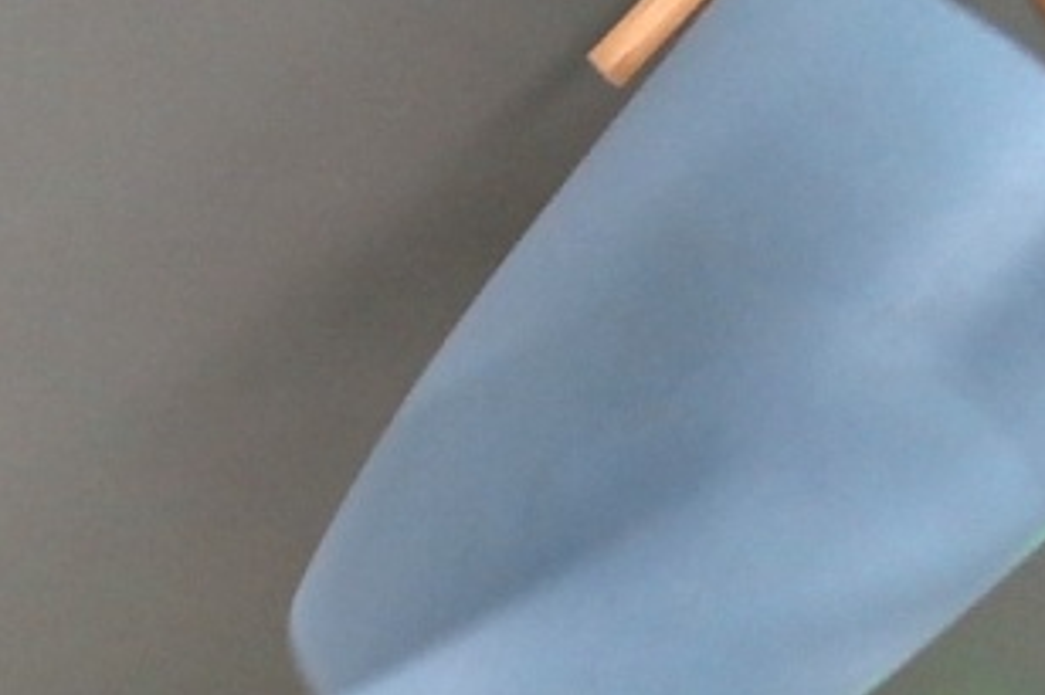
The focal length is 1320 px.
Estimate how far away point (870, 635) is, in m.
0.147
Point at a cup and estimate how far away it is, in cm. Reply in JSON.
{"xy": [782, 415], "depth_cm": 13.8}
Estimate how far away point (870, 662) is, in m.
0.151
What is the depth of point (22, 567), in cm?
62.4
